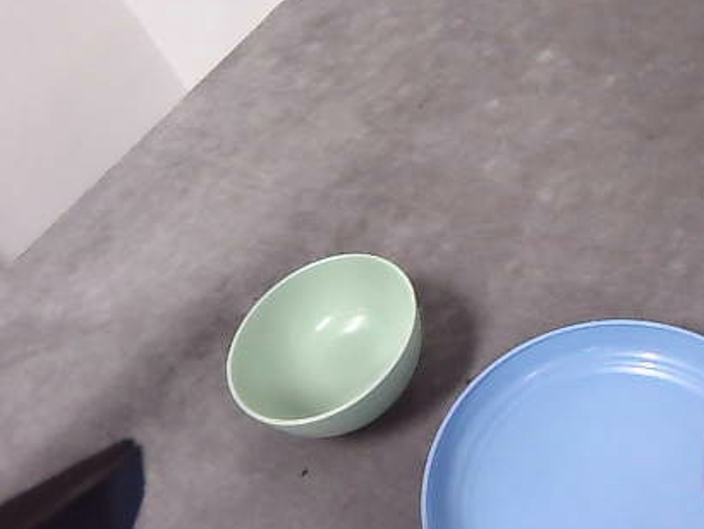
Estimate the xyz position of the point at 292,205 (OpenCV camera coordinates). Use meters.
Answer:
(-0.053, -0.053, 0.702)

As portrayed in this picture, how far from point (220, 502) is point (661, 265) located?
329 millimetres

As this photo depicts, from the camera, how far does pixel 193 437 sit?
56.8cm

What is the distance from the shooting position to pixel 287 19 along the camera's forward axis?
952 millimetres

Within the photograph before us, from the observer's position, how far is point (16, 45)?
130.9cm

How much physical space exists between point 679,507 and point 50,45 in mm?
1255

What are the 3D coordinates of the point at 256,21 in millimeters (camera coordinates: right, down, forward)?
(-148, -382, 1244)

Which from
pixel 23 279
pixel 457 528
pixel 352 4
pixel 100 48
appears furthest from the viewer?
pixel 100 48

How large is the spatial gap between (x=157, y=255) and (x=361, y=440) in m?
0.323

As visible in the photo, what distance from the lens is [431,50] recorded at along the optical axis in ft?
2.540

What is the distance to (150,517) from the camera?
0.535 m

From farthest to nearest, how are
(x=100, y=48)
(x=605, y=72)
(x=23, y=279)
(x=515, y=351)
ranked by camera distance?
1. (x=100, y=48)
2. (x=23, y=279)
3. (x=605, y=72)
4. (x=515, y=351)

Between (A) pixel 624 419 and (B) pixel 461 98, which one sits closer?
(A) pixel 624 419

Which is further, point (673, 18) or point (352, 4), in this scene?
point (352, 4)

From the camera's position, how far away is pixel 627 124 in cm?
58.7

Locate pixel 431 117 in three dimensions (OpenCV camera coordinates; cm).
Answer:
(7.3, -13.4, 70.1)

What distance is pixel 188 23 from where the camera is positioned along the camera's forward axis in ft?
4.459

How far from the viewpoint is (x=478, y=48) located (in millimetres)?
743

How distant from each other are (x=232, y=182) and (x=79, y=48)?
74.4cm

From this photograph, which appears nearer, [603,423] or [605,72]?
[603,423]

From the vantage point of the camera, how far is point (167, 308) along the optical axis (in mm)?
678

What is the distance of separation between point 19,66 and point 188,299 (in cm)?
83.8

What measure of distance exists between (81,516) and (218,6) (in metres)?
1.256
